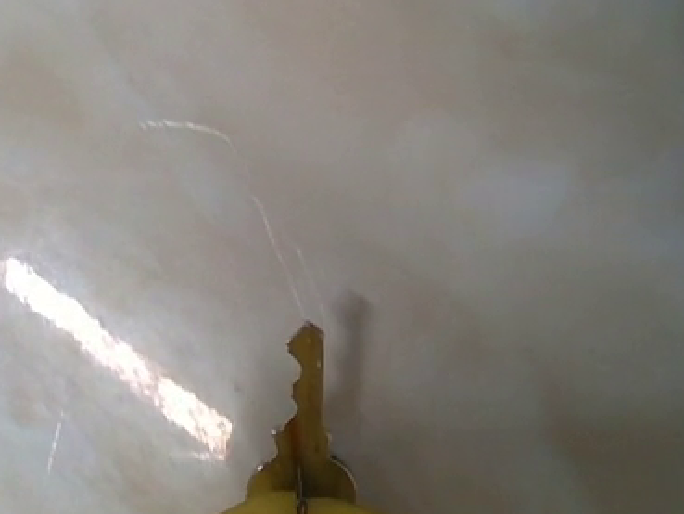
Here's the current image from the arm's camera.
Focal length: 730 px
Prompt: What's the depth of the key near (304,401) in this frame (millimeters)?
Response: 95 mm

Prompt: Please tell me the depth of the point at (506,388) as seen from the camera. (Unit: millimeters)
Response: 92 mm

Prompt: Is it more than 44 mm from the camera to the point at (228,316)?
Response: yes

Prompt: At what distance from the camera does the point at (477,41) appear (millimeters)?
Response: 89 mm

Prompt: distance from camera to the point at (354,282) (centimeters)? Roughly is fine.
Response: 9 cm

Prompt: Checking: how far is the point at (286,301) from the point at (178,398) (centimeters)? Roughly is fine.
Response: 2 cm

